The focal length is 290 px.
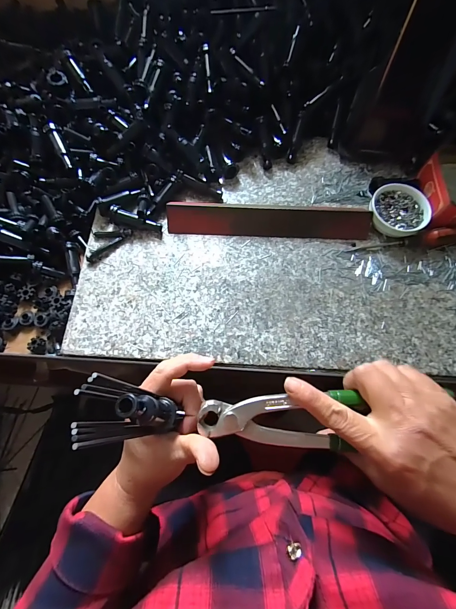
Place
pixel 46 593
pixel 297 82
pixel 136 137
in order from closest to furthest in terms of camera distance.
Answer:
pixel 46 593, pixel 136 137, pixel 297 82

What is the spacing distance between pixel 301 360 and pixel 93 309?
25.2cm

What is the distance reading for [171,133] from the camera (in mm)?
374

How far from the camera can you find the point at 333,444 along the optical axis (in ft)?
0.735

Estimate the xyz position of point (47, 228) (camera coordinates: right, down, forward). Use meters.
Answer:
(-0.229, -0.097, 0.369)

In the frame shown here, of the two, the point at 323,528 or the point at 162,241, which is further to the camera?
the point at 162,241

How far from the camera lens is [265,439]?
0.737ft

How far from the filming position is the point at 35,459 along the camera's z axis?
39.48 inches

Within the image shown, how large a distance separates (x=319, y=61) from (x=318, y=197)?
0.625 ft

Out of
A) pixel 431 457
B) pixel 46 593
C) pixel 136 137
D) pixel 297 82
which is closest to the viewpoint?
pixel 431 457

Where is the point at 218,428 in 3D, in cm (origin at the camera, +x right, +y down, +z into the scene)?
(-0.7, 9.4, 22.1)

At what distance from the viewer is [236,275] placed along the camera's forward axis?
36.5cm

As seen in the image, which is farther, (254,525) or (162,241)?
(162,241)

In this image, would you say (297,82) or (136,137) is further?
(297,82)

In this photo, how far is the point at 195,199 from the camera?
409 mm

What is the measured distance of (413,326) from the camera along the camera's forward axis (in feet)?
1.130

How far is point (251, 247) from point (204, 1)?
0.347 metres

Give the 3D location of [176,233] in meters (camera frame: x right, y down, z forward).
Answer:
(-0.069, -0.094, 0.384)

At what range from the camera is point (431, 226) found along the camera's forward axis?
0.368m

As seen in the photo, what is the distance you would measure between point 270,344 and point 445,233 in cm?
26.4

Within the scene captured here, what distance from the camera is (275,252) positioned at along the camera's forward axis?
377 mm

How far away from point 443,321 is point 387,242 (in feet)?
0.392

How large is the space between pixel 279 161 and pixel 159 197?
18.4 centimetres
